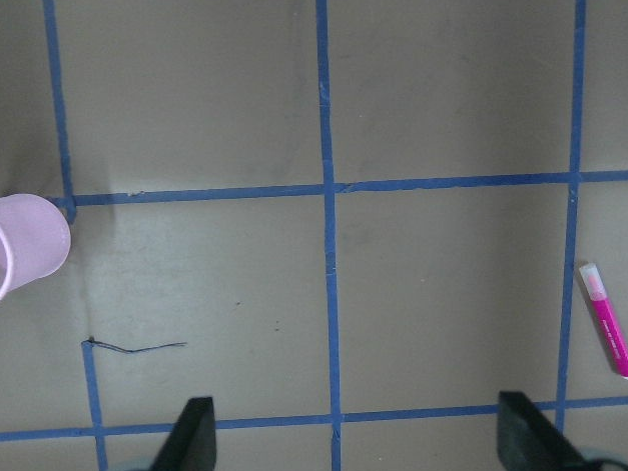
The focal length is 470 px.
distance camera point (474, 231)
Somewhere near 0.453m.

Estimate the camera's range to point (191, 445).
Point (191, 445) sits about 0.120m away.

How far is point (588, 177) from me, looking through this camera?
It's about 0.446m away.

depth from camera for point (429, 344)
About 0.472m from the camera.

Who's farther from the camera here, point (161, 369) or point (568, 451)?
Point (161, 369) is the farther one.

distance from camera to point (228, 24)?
0.418m or so.

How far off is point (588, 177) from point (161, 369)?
It's about 0.461m.

